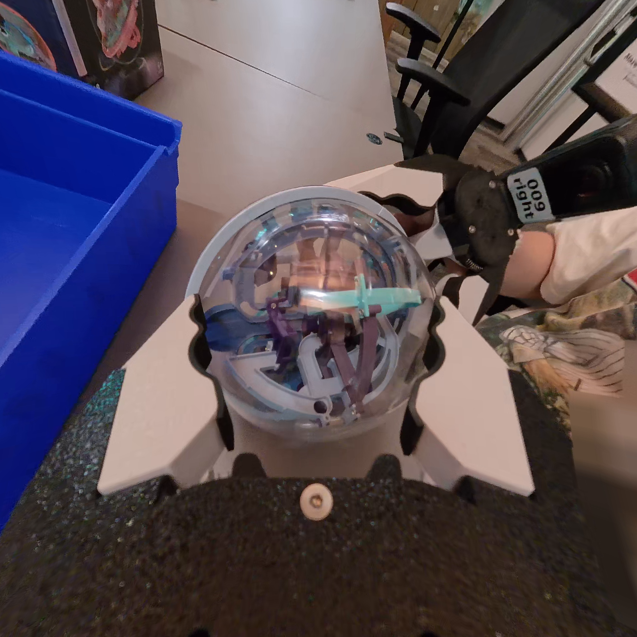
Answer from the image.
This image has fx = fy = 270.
pixel <0, 488> distance from lens	5.3 inches
depth to pixel <166, 149>	7.7 inches
pixel <166, 149> to pixel <202, 382> dist	7.8 inches
pixel <544, 331> depth value	13.0 inches
pixel <202, 382> camera depth	3.1 inches
